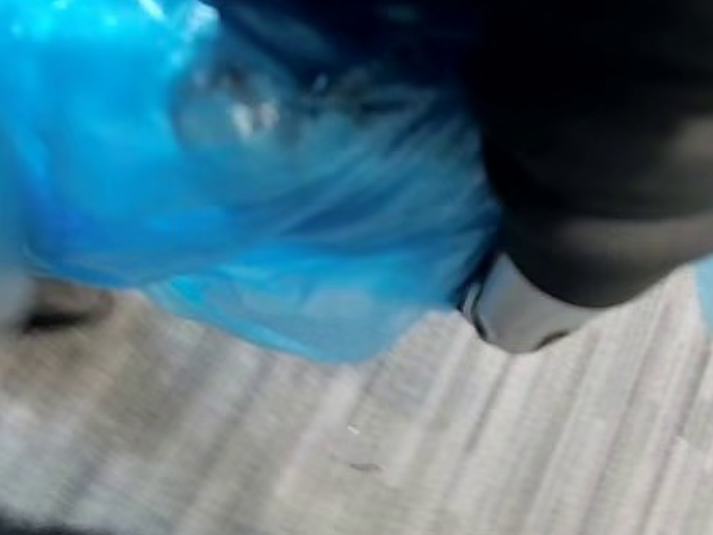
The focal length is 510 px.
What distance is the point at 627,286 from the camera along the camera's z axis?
7.4 centimetres

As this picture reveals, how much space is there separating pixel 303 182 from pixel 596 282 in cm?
4.7

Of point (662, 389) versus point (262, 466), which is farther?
point (662, 389)

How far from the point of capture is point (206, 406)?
1.867 feet

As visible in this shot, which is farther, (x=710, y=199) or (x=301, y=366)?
(x=301, y=366)

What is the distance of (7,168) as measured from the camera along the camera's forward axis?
5.94 inches

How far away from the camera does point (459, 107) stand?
70 mm

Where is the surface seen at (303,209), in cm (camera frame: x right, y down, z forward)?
(-0.8, -0.9, 8.2)

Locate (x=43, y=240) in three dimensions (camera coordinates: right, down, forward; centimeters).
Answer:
(-6.8, -0.6, 12.0)

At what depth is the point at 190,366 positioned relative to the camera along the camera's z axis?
0.568 m

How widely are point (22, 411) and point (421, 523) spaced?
0.469 meters

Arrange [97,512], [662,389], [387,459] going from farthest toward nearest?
[662,389] > [387,459] > [97,512]

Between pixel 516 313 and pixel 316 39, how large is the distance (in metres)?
0.055

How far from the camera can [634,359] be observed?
2.682ft

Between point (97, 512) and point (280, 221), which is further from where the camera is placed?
point (97, 512)

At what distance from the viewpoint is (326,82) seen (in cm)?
7.2

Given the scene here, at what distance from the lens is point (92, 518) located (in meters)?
0.525

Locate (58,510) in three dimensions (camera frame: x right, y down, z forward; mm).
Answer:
(-291, 239, 516)

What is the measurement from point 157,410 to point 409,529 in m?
0.348

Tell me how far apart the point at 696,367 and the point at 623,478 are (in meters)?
0.262

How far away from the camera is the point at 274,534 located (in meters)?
0.581

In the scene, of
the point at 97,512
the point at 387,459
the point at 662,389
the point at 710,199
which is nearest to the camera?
the point at 710,199

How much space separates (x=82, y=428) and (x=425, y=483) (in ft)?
1.322
